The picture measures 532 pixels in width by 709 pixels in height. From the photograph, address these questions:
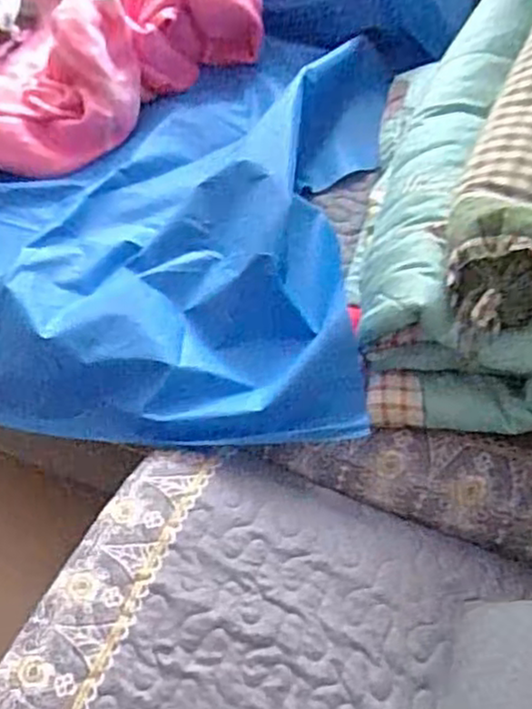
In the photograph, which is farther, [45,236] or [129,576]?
[45,236]

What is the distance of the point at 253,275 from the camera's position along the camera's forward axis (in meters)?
0.840

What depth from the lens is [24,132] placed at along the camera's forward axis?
1.012 m

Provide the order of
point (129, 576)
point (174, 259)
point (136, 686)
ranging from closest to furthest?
point (136, 686)
point (129, 576)
point (174, 259)

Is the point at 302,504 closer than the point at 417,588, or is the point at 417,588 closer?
the point at 417,588

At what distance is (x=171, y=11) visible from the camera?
41.50 inches

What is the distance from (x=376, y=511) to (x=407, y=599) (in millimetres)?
106

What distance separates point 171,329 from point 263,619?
0.340 meters

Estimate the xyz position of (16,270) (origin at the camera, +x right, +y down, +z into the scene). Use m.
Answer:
(-0.292, -0.097, 0.867)

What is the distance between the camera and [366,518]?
73.1cm

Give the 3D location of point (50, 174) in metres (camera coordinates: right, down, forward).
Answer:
(-0.295, -0.244, 1.025)

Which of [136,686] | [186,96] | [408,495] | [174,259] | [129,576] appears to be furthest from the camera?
[186,96]

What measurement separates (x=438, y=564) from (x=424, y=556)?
1.5 centimetres

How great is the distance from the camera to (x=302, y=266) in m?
0.833

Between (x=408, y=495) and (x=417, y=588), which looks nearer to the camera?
(x=417, y=588)

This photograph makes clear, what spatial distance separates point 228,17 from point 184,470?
68.5 cm

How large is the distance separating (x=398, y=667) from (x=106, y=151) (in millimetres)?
774

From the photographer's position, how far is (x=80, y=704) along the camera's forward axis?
607 millimetres

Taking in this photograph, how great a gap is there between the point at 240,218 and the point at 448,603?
1.613ft

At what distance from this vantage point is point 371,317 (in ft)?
2.515

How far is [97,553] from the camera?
2.303ft

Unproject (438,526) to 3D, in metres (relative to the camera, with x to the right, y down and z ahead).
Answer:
(0.176, 0.176, 0.736)

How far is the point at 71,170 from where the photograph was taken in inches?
40.21
